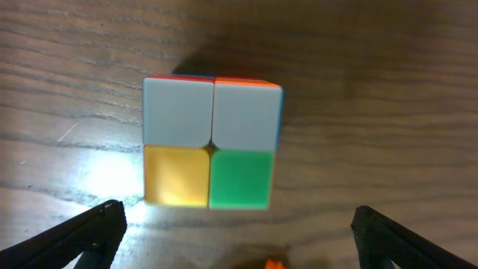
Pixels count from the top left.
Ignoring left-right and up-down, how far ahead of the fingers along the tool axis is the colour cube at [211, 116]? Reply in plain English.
Measured along the approach axis, the fingertips are short of the colour cube at [211, 116] by 12 mm.
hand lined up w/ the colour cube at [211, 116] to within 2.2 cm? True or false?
false
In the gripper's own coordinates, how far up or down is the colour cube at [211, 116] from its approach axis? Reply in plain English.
The up/down offset of the colour cube at [211, 116] from the tool axis, in the gripper's own frame, is 40 mm up.
